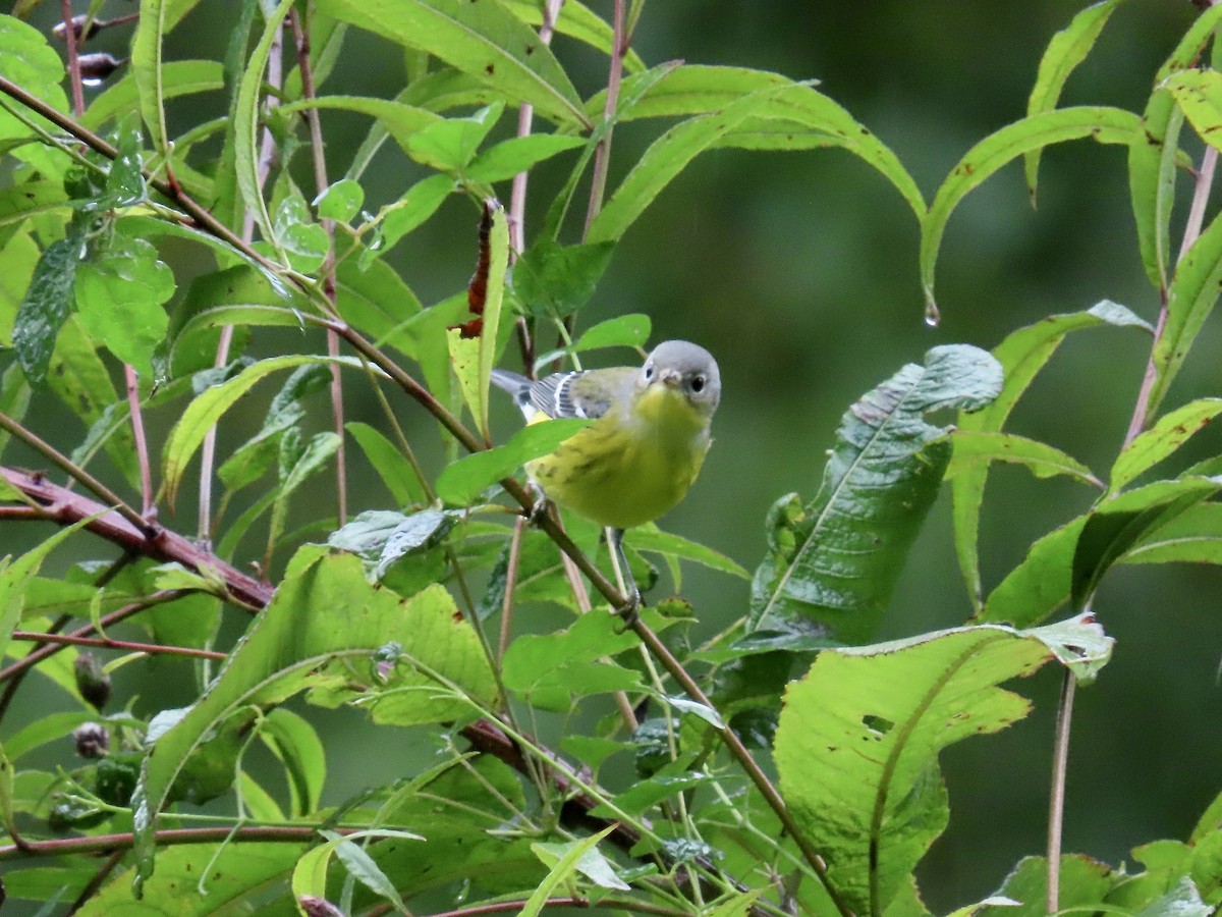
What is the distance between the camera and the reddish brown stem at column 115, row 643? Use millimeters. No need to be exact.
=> 583
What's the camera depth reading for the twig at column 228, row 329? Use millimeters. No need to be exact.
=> 639
